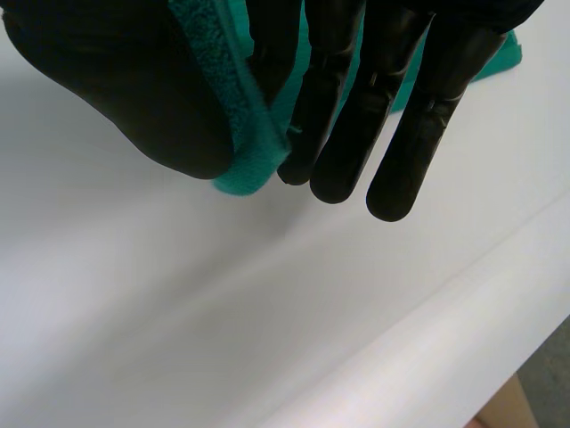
Input: What is the true 3D distance from point (x=243, y=291) to point (x=63, y=345) (mm)? Roughly is fine. Say it as you would aloud.
Output: One hundred nine millimetres.
Input: Estimate the distance that separates point (x=129, y=187) and point (x=30, y=267). In mm, please. Roughly is fine. Say it as you would aloud.
Output: Sixty-nine millimetres.
Input: For this image, is point (x=130, y=259) less than 500 millimetres away from the camera? Return a boolean.
Output: True
Input: What distance separates point (x=93, y=393) from point (x=164, y=241) (mm)? Roughly is fine. Say it as you would aloud.
Output: Ninety-eight millimetres.
Input: Estimate how far from the lens point (x=129, y=187) is. In mm, please. Roughly is fine. Say it as you would aloud.
Output: Two hundred fourteen millimetres.
Input: Point (x=243, y=291) is how far from the camera (mm)? Roughly is fine. Say it as you would aloud.
Output: Two hundred thirty-six millimetres.
Input: please estimate depth for point (x=164, y=241)
In mm, please. Roughly is fine. Say it as you would aloud.
Output: Two hundred nineteen millimetres.
Input: What depth would a depth sensor at the camera report for point (x=30, y=267) (mm)? Roughly is fine. Say it as you would aloud.
Output: One hundred ninety-six millimetres.
